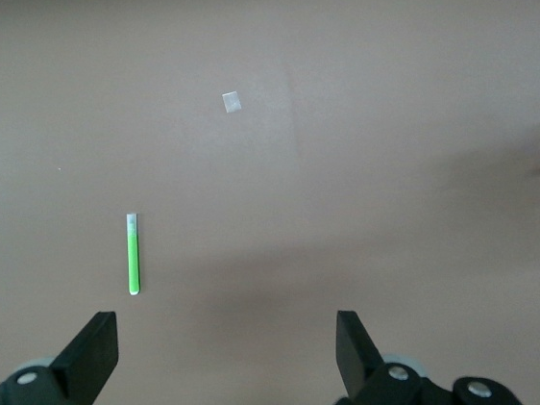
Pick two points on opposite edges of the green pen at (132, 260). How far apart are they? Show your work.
Real size: about 12.7 cm
Edge pixels: (131, 213), (134, 294)
Apparent size = sqrt((134 - 131)^2 + (294 - 213)^2) = 81 px
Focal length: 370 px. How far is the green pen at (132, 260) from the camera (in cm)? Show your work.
Depth = focal length * real size / apparent size = 370 * 12.7 / 81 = 58.0 cm
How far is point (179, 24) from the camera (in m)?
0.58
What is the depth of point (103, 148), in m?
0.59
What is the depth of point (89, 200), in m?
0.59
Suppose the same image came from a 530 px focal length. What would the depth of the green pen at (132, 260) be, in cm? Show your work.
Depth = focal length * real size / apparent size = 530 * 12.7 / 81 = 83.1 cm
